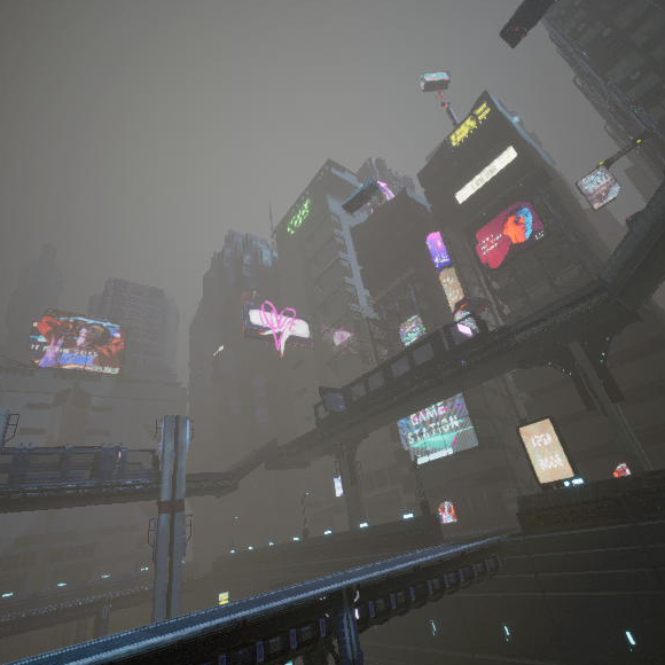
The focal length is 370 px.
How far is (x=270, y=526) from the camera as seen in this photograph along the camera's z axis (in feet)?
230

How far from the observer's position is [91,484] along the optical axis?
3222 cm

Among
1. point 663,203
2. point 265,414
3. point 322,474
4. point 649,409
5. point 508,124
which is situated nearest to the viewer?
point 663,203

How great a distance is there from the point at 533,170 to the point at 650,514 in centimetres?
3365

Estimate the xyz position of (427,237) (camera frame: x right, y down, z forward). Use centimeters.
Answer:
(1206, -1203, 4618)

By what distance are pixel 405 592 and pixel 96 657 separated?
1257 cm

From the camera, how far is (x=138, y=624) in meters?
75.4

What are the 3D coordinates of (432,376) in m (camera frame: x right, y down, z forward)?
(8.35, 3.63, 30.18)

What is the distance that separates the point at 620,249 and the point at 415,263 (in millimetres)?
29305

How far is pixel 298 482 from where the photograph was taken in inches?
2878

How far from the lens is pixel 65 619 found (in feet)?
149

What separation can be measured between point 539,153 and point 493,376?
115 feet

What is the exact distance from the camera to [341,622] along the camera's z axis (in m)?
14.9

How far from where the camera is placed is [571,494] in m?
20.9

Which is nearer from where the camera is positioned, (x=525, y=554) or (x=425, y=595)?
(x=425, y=595)

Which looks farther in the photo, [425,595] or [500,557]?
[500,557]

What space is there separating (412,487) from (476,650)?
18.8 metres

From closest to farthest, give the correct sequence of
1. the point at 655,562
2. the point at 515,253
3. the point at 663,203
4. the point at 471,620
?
the point at 655,562
the point at 663,203
the point at 471,620
the point at 515,253

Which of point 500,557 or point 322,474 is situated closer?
point 500,557

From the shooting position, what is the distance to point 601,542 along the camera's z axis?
61.7 ft

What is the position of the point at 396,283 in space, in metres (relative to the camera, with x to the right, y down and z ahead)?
(9.08, -6.95, 51.71)

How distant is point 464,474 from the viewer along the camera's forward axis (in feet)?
124

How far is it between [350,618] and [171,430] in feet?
90.6
